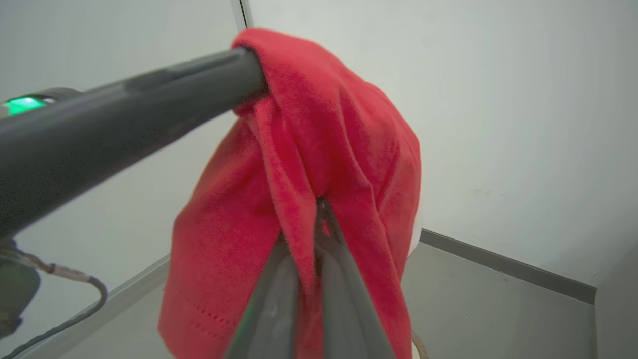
The point at (x=449, y=149) has a depth from the camera of 54.4 centimetres.
Measured in 3D, the distance from the point at (x=487, y=328) to the point at (x=483, y=254) is 17.7 centimetres.
The estimated distance from the point at (x=169, y=42) to the point at (x=449, y=149) is 71.2 centimetres.
The point at (x=122, y=103) sits 6.4 centimetres from the camera.
Of the two, the point at (x=487, y=328) and the point at (x=169, y=42), the farther is the point at (x=169, y=42).
From where the picture was taken, the point at (x=483, y=254) is about 59.3 centimetres away.
From the lens, the point at (x=322, y=7) is about 60.0 centimetres away.
As the crow flies, the point at (x=322, y=7) to the point at (x=361, y=24) is 11.5 centimetres.
